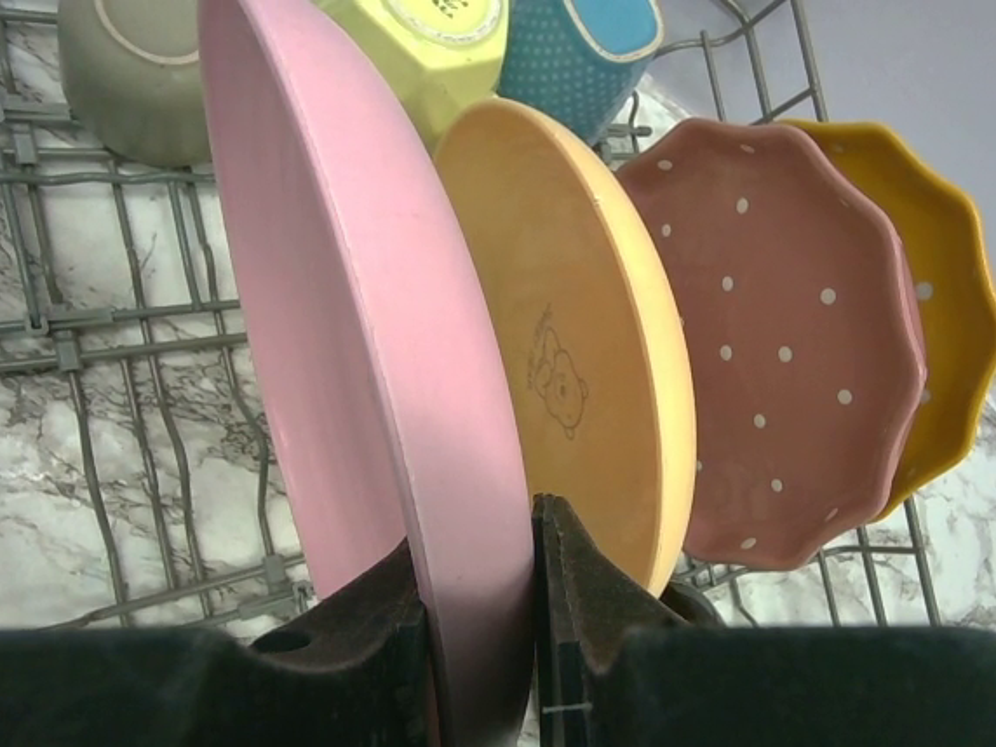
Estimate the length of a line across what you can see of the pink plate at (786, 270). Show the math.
Actual span ≈ 16.6 cm
Opposite edges: (747, 128), (822, 543)
Span in pixels = √((822 − 747)² + (543 − 128)²) = 422 px
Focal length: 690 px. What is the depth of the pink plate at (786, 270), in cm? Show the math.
Distance = focal length × actual span ÷ span in pixels = 690 × 16.6 ÷ 422 = 27.1 cm
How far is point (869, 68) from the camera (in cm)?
41.1
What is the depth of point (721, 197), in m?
0.29
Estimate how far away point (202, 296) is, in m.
0.30
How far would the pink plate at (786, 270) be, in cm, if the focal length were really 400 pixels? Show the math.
Distance = focal length × actual span ÷ span in pixels = 400 × 16.6 ÷ 422 = 15.7 cm
